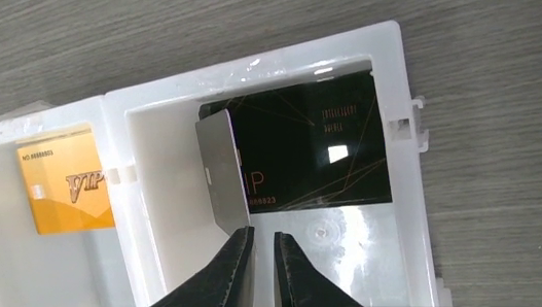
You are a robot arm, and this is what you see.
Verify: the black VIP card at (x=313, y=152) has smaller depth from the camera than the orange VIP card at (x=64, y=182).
yes
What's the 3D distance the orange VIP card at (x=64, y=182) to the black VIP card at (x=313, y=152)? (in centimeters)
15.1 centimeters
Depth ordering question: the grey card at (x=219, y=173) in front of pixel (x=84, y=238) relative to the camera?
yes
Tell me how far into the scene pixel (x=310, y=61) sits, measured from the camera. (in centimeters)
15.7 centimeters
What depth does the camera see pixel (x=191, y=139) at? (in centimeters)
21.6 centimeters
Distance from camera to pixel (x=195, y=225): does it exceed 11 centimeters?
yes
